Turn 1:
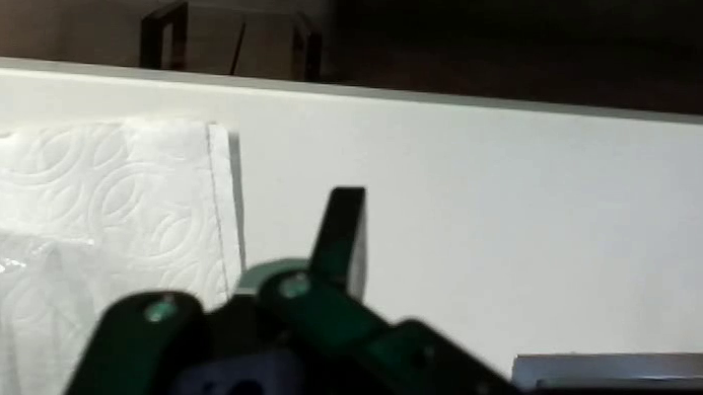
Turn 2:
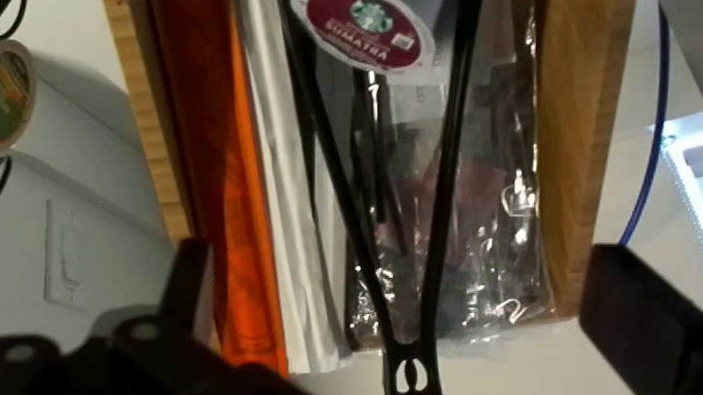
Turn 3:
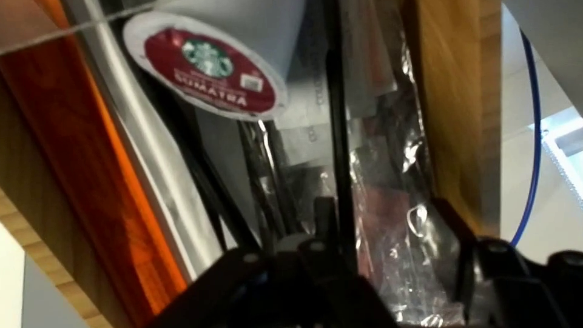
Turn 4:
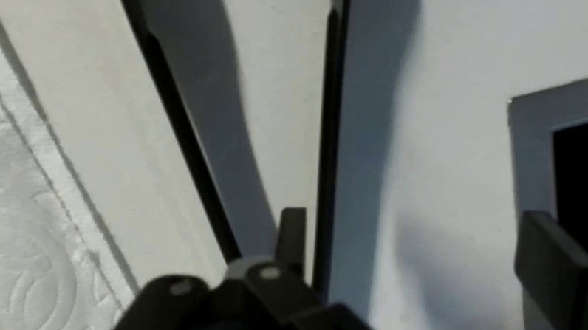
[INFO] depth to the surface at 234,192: 20.5 centimeters
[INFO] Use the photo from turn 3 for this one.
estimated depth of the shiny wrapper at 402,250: 19.4 centimeters
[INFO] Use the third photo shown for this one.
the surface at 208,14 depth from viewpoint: 11.5 centimeters
